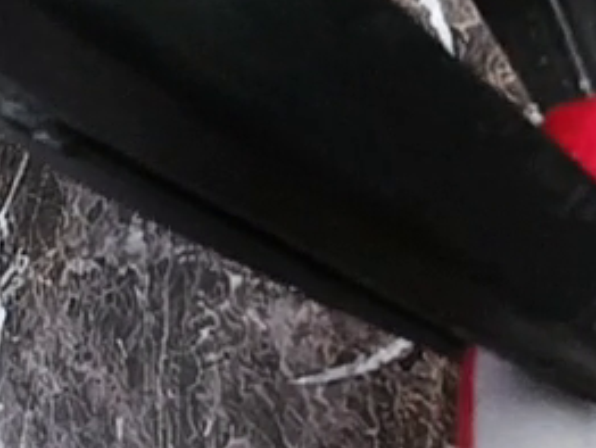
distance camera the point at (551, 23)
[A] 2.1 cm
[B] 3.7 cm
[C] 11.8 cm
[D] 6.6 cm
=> D
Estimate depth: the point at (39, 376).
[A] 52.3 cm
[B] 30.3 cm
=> B
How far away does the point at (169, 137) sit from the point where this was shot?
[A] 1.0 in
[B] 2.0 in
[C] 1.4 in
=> C
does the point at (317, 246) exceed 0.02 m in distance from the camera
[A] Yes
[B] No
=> A
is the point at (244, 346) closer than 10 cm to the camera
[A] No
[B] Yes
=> A
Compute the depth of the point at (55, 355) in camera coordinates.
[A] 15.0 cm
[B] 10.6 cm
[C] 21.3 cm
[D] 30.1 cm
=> D
